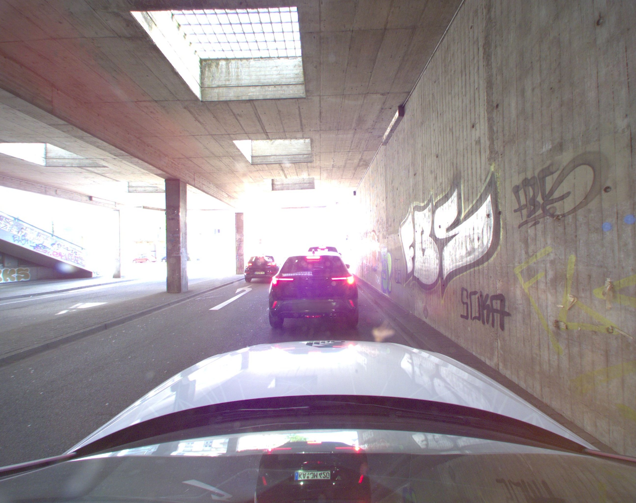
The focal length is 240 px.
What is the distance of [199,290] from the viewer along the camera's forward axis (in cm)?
914

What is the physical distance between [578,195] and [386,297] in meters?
5.60

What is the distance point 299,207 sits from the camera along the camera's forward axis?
58.2 ft

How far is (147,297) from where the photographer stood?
766 centimetres

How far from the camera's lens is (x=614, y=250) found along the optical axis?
5.49 ft

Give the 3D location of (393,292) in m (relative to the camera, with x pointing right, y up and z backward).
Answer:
(2.04, -1.21, -6.86)

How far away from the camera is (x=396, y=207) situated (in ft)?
20.9

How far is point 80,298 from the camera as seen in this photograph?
876cm

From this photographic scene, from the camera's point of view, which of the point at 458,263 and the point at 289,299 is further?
the point at 289,299

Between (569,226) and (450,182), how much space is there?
77.1 inches

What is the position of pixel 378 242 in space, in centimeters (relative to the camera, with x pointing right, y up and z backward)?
(201, 28, -844)

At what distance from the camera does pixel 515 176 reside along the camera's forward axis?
2507mm

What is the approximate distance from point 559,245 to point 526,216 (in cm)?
43

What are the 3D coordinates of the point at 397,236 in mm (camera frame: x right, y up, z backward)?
(1996, 348, -6326)

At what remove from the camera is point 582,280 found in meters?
1.87

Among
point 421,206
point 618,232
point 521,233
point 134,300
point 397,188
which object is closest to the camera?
point 618,232

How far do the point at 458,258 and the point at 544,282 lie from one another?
1.35 m

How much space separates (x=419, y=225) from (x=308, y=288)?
104 inches

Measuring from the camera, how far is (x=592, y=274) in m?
1.81

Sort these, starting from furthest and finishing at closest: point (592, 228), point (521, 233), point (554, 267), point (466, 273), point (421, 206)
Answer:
point (421, 206)
point (466, 273)
point (521, 233)
point (554, 267)
point (592, 228)

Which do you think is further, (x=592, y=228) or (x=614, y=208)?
(x=592, y=228)

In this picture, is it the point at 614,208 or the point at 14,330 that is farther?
the point at 14,330

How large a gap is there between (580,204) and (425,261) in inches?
112
